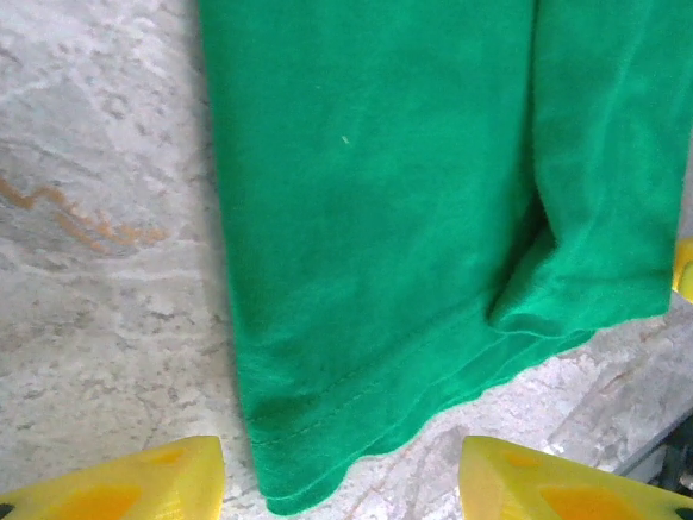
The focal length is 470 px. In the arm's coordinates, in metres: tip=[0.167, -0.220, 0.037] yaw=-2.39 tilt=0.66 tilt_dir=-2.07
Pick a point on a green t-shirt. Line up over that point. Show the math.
Green t-shirt: at (400, 226)
Where the gripper would land: (293, 422)
Error right in the image ≈ 0.034 m
Error up in the image ≈ 0.042 m
Image right, in the arm's axes = (cos(yaw), sin(yaw)) = (cos(-2.39), sin(-2.39)) = (-0.731, -0.683)
Image up, in the arm's axes = (-sin(yaw), cos(yaw)) = (0.683, -0.731)
Move = error right × image right + error up × image up = 0.034 × (-0.731, -0.683) + 0.042 × (0.683, -0.731) = (0.004, -0.054) m
Target = tip + move = (0.167, -0.220) + (0.004, -0.054) = (0.171, -0.274) m
Length of the move = √(0.004² + (-0.054)²) = 0.054 m
Lined up to begin with (within 0.02 m)? 0.054 ≥ 0.02, so no
